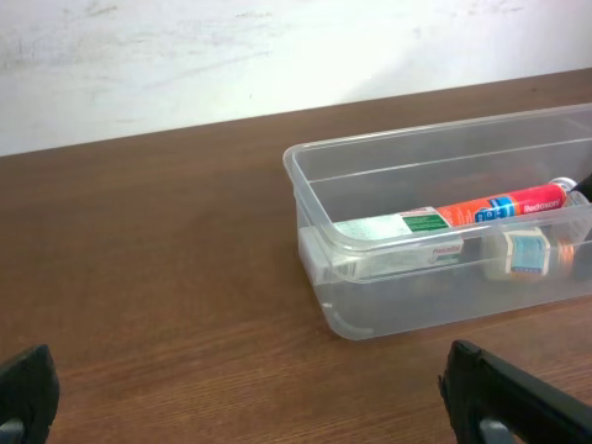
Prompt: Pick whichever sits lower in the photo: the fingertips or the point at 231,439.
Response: The point at 231,439 is lower in the photo.

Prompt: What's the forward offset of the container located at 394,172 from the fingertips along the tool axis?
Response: Looks like 10.1 in.

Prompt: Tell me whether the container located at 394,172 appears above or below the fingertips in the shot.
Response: The container located at 394,172 appears above the fingertips in the shot.

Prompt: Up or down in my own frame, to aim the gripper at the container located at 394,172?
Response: Move the gripper down.

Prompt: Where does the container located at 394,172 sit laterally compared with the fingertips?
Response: Looks like 4.7 in right.

